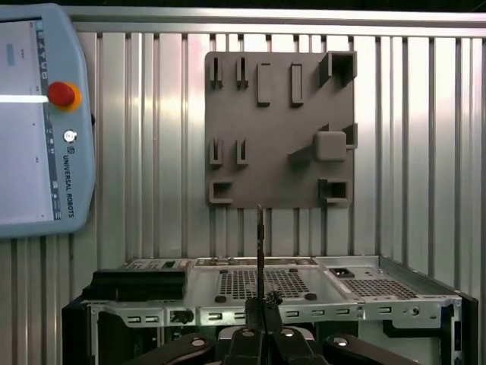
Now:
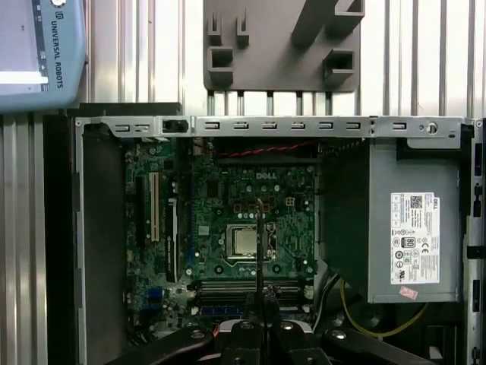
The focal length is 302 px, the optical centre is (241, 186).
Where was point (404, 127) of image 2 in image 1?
[389, 310]
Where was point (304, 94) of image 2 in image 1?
[301, 210]
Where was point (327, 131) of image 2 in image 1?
[319, 317]
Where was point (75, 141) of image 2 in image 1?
[91, 328]
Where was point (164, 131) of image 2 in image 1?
[171, 321]
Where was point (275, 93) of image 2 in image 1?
[273, 210]
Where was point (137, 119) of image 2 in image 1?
[147, 310]
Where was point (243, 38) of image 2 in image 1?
[242, 165]
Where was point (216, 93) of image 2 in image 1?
[217, 210]
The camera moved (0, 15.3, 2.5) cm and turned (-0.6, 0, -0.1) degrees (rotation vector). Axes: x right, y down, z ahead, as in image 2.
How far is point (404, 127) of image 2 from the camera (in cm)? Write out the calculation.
Match in image 1: (389, 310)
Lens distortion: small
Without the rotation = (389, 310) rotated by (0.6, 0, 0.1) degrees = (388, 307)
Disparity in y = 307 - 127 = 180 px
Pixels from centre = 307 - 186 = 121 px
Depth = (focal length * move down - pixels from centre * move ahead) / disparity = (302 * 15.3 - 121 * 2.5) / 180 = (4620.6 - 302.5) / 180 = 4318.1 / 180 = 24.0 cm
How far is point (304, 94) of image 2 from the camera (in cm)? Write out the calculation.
Match in image 1: (301, 210)
Lens distortion: small
Without the rotation = (301, 210) rotated by (0.6, 0, 0.1) degrees = (301, 207)
Disparity in y = 207 - 94 = 113 px
Pixels from centre = 207 - 186 = 21 px
Depth = (focal length * move down - pixels from centre * move ahead) / disparity = (302 * 15.3 - 21 * 2.5) / 113 = (4620.6 - 52.5) / 113 = 4568.1 / 113 = 40.4 cm
